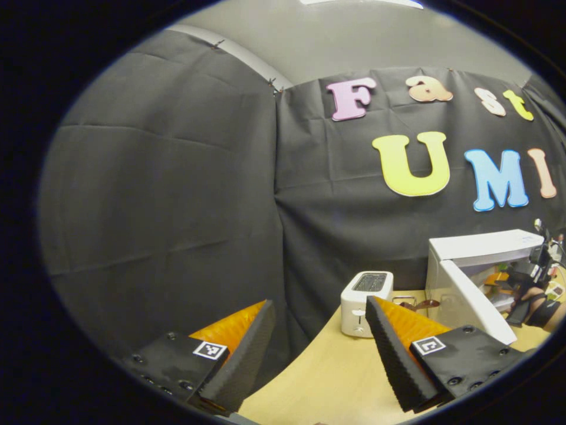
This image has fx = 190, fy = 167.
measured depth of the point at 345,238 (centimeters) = 76.4
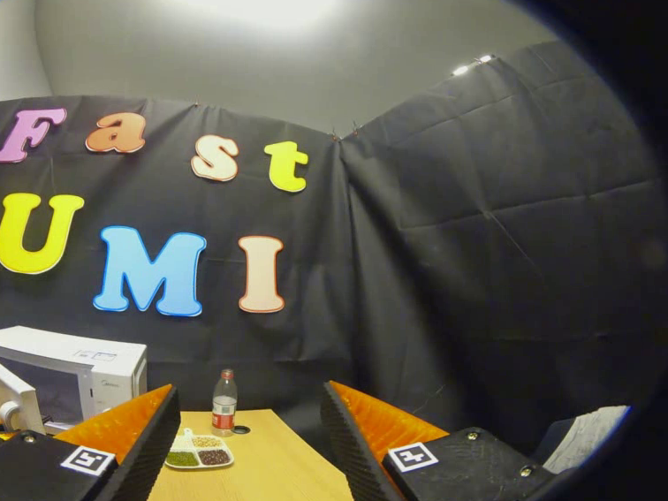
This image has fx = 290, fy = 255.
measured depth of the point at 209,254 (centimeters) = 87.2
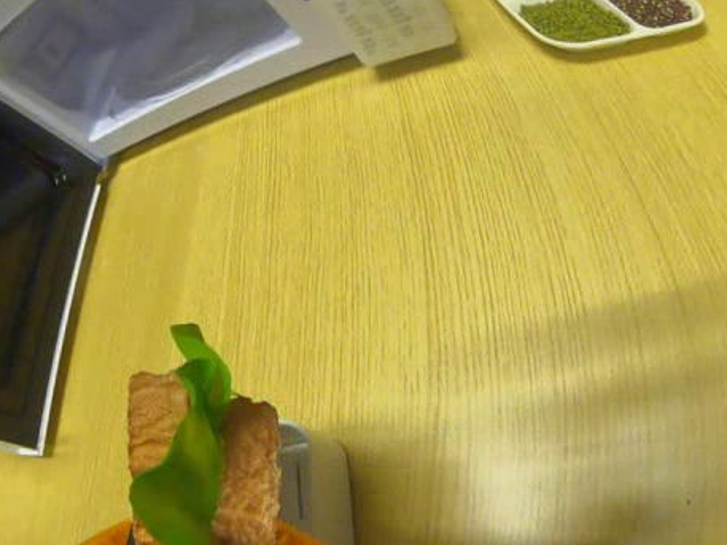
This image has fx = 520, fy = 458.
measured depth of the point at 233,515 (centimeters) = 10.6
